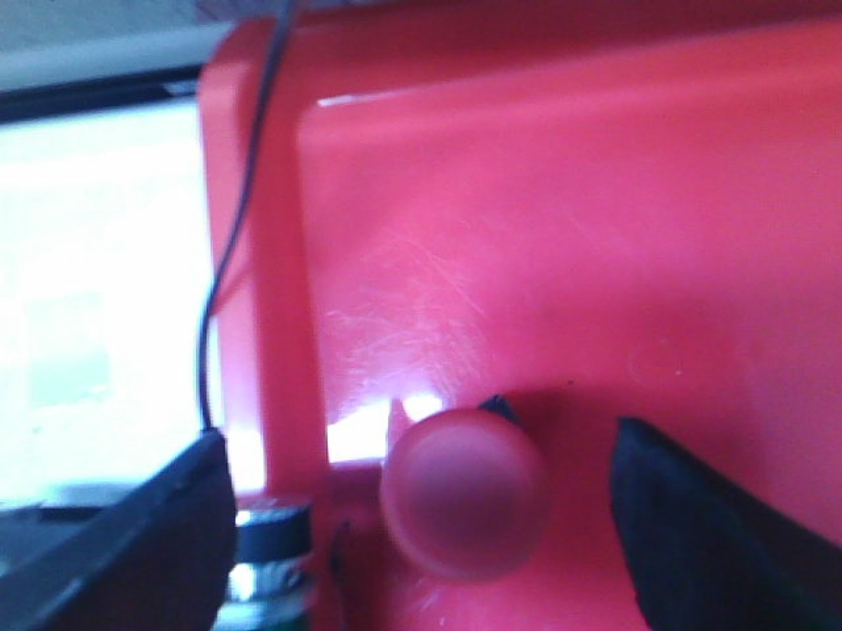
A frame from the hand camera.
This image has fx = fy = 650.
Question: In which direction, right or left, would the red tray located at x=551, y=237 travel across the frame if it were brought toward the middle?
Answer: left

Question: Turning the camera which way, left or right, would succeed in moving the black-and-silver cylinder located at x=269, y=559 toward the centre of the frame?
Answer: left

